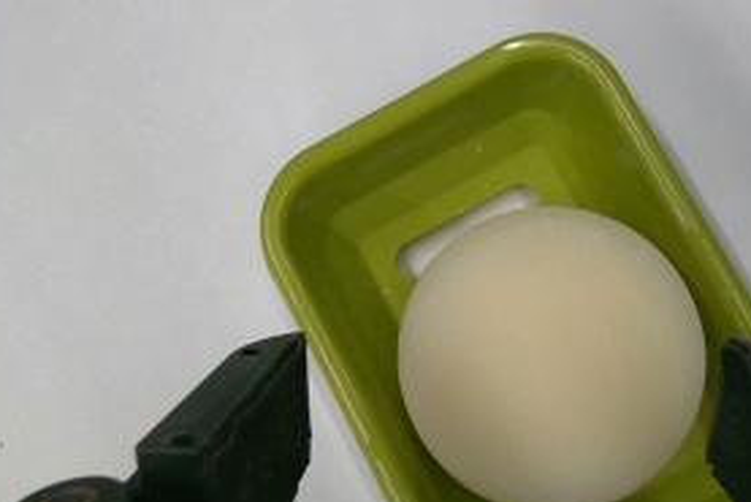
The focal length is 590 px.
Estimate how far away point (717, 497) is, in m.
0.143
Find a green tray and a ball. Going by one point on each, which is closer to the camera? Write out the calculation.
Green tray: at (326, 204), depth ~ 14.8 cm
Ball: at (551, 359), depth ~ 12.0 cm
Depths: 12.0 < 14.8
Closer: ball
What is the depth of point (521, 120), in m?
0.153
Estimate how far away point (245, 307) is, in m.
0.172
